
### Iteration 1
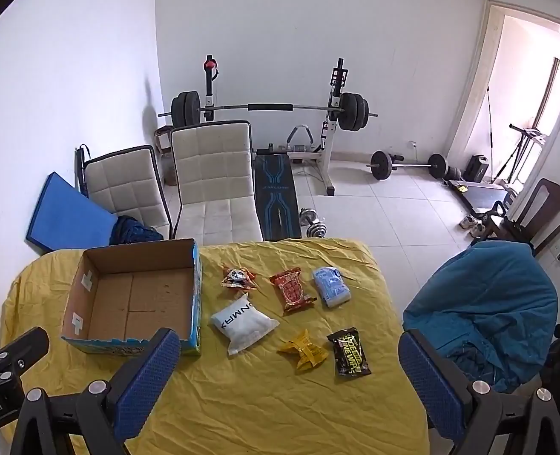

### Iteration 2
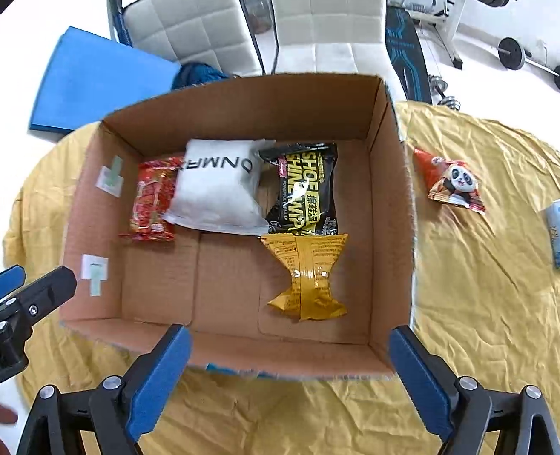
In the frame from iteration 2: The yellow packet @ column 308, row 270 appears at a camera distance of 226 millimeters.
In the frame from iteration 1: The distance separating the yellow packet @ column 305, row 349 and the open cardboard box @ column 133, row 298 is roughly 446 millimeters.
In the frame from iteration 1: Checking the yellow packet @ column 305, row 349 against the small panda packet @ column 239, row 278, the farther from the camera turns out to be the small panda packet.
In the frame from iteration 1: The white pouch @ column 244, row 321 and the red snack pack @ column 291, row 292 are 141 millimeters apart.
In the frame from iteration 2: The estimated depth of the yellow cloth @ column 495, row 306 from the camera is 228 millimeters.
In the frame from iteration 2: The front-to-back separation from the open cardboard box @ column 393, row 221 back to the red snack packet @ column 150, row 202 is 88 millimeters.
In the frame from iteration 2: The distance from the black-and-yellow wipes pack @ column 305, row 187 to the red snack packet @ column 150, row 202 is 182 millimeters.
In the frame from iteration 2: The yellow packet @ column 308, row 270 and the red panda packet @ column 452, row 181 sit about 179 millimeters from each other.
